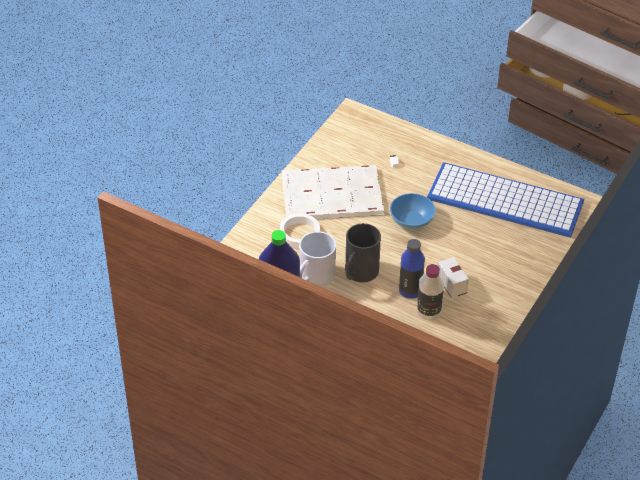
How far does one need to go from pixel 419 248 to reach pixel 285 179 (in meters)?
0.484

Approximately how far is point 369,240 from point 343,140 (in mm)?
418

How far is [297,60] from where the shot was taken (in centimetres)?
508.8

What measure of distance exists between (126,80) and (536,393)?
94.93 inches

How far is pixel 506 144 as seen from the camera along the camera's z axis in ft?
15.751

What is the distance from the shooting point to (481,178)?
3.607 meters

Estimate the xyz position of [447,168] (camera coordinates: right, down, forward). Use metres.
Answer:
(0.314, -0.176, 3.628)

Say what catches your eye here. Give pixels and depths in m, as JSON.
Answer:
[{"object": "book", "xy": [333, 192], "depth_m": 3.568}]

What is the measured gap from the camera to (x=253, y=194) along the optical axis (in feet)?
15.199

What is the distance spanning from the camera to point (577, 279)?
2970mm

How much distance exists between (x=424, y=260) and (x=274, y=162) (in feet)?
4.991

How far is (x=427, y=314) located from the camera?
329.7cm

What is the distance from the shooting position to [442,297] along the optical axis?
10.766ft

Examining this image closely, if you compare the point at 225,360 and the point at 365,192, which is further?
the point at 365,192

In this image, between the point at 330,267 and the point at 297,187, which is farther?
the point at 297,187

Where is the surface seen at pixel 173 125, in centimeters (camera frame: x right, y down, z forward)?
(-48.2, -37.7, 485.3)

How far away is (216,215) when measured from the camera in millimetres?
4568
